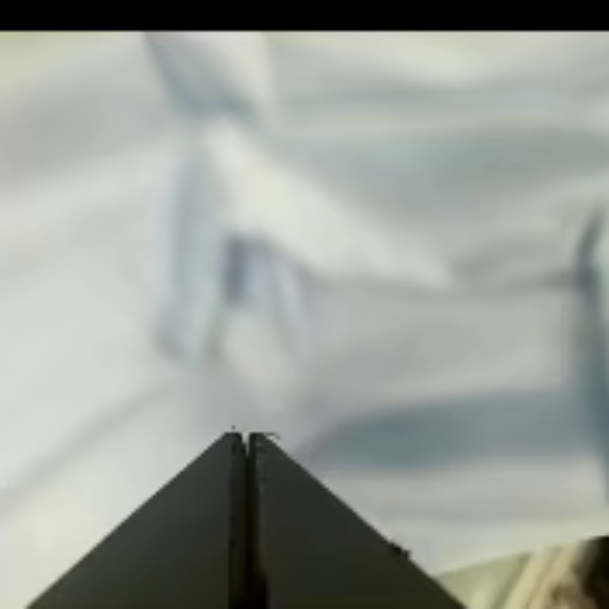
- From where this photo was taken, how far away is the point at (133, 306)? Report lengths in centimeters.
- It's 22.4 cm away.
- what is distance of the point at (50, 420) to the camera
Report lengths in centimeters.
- Looks like 20.8 cm.
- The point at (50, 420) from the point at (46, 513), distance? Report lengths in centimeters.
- About 2.5 cm, straight-line.
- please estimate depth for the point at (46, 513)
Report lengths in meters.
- 0.210 m or so.
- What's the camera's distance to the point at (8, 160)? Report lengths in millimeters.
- Depth: 191 mm.
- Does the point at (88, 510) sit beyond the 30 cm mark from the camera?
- Nope
